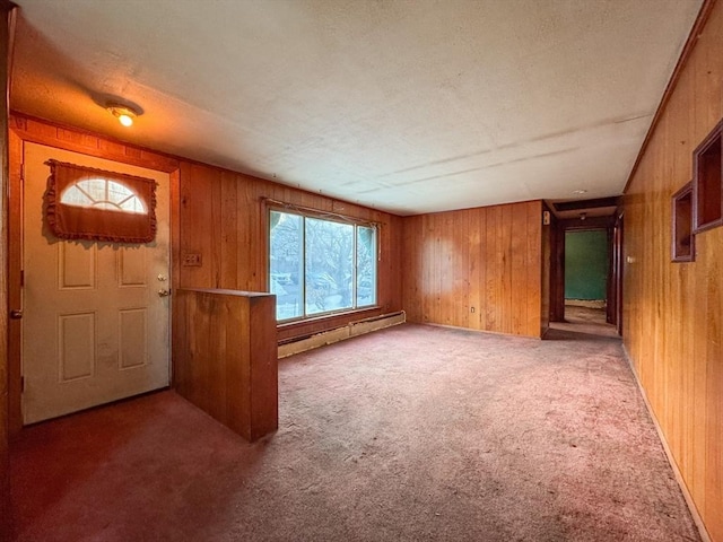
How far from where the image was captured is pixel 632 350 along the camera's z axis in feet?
11.3

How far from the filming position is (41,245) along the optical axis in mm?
2273

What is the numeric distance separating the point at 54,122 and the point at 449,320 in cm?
565

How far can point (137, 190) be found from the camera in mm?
2746

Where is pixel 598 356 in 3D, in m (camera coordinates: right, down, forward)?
(2.96, 1.07, 3.83)

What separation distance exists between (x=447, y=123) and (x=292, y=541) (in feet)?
8.70

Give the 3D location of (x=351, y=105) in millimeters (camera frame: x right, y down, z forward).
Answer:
(-65, -1121, 2076)

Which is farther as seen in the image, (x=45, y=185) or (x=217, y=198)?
(x=217, y=198)

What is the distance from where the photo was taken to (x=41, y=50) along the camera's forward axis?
155 centimetres

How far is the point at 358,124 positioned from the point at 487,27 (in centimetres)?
113

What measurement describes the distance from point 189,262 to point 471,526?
3.08 metres

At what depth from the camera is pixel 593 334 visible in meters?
5.02

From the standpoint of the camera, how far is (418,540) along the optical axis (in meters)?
1.26

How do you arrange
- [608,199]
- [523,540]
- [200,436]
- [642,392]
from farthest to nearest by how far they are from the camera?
[608,199] > [642,392] > [200,436] > [523,540]

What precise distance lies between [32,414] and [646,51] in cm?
443

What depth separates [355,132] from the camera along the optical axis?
2.49m

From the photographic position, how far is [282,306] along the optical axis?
411 centimetres

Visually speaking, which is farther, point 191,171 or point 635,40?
point 191,171

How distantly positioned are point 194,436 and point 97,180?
86.3 inches

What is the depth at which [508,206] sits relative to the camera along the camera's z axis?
5.10 meters

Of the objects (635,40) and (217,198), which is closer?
(635,40)

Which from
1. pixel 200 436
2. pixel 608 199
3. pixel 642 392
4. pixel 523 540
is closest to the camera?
pixel 523 540

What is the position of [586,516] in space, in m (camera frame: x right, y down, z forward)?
(1.02, 1.11, 1.39)
